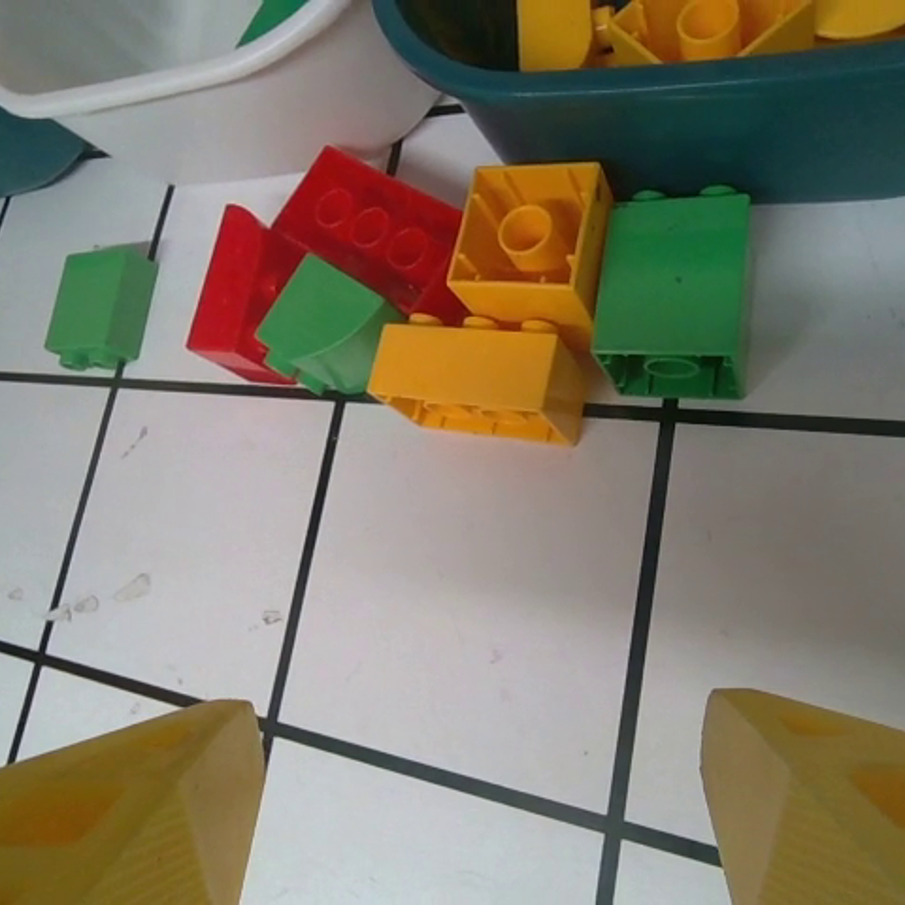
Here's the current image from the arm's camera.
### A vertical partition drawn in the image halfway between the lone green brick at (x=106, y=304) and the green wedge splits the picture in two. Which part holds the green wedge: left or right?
right

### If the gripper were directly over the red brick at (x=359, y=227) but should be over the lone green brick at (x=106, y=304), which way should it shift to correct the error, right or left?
left

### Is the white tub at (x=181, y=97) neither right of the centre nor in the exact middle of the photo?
yes

